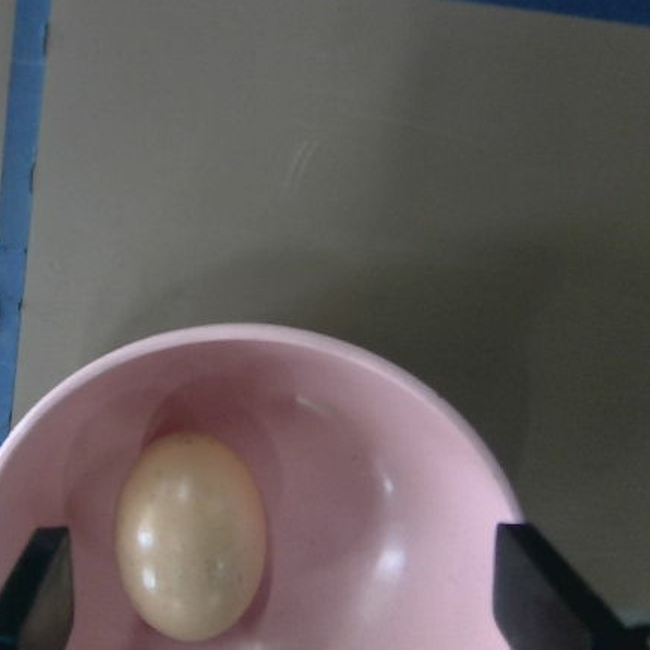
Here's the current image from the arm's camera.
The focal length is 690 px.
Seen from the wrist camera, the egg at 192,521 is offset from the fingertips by 2.1 centimetres left.
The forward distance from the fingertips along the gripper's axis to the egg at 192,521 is 2.4 centimetres.
